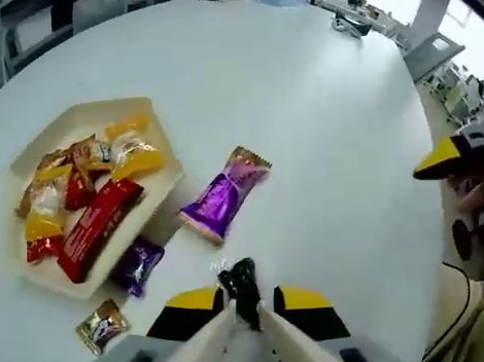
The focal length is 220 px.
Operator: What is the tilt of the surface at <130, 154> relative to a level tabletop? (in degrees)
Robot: 13
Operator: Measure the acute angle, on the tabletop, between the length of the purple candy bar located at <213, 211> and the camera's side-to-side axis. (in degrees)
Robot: 58
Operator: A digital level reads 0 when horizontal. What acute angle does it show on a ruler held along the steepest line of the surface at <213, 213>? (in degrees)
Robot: 16
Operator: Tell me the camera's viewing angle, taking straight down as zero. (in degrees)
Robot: 35
